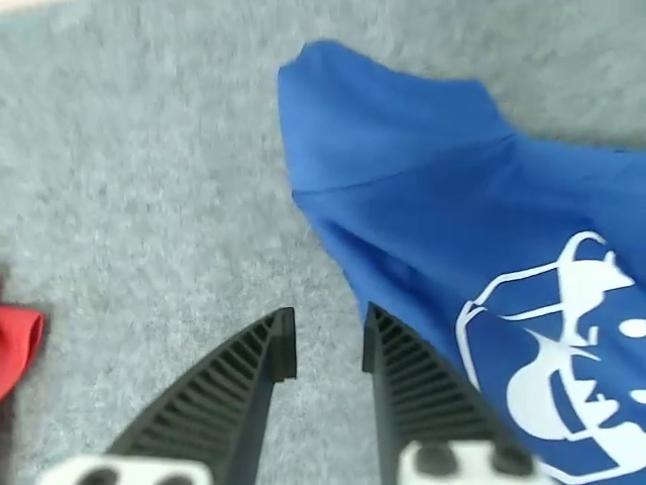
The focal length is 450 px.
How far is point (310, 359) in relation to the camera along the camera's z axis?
24.7 cm

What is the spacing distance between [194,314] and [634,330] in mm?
228

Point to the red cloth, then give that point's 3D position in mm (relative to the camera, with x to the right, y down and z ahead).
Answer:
(16,349), at (-169, 59, 253)

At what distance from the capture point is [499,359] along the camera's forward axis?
23.6 centimetres

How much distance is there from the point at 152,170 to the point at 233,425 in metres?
0.213

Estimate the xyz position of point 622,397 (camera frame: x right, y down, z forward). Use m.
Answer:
(0.150, 0.077, 0.227)

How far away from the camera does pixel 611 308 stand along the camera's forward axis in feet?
0.749

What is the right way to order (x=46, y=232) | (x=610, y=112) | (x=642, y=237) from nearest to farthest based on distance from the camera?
(x=642, y=237)
(x=610, y=112)
(x=46, y=232)

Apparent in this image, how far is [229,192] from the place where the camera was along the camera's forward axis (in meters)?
0.261

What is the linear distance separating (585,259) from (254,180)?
178 mm

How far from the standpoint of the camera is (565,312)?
9.11 inches

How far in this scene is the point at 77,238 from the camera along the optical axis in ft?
0.878

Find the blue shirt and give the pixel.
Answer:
[425, 203]

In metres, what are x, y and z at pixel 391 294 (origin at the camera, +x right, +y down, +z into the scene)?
(0.037, 0.027, 0.237)

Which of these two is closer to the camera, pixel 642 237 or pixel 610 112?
pixel 642 237

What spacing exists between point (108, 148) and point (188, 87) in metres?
0.059

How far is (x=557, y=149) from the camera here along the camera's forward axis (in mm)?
236

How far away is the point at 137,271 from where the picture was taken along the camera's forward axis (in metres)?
0.262
